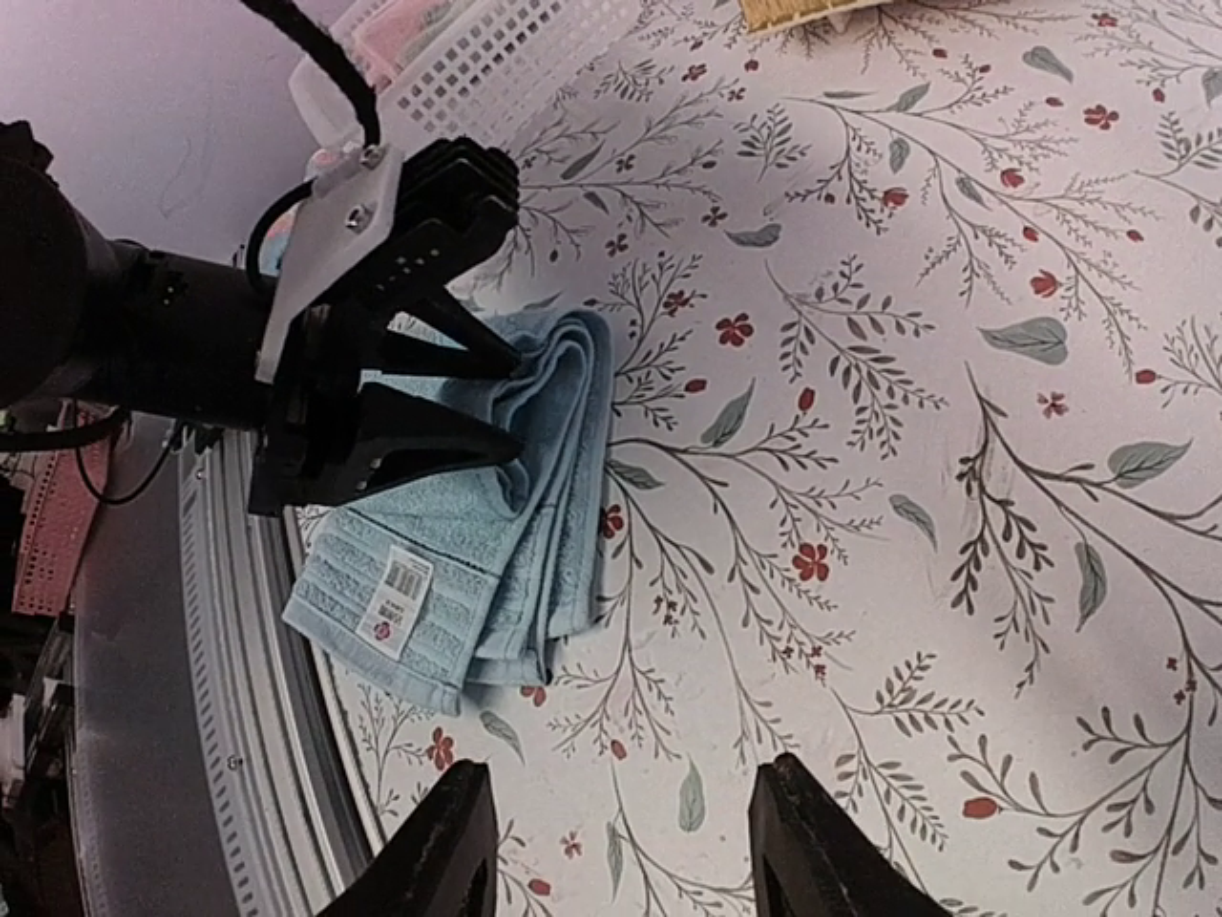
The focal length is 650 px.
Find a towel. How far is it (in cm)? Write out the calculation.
Pixel: (440, 583)
Opposite edges: (405, 697), (561, 311)
Apparent size = sqrt((561 - 405)^2 + (697 - 311)^2) = 416 px
Real size ≈ 19.5 cm
Depth = focal length * real size / apparent size = 650 * 19.5 / 416 = 30.5 cm
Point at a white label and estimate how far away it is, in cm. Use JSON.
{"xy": [396, 602], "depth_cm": 31.2}
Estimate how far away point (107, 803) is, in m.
0.458
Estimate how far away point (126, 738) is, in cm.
46.1
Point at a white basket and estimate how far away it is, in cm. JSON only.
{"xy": [506, 56], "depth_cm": 36.3}
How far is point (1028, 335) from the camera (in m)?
0.200
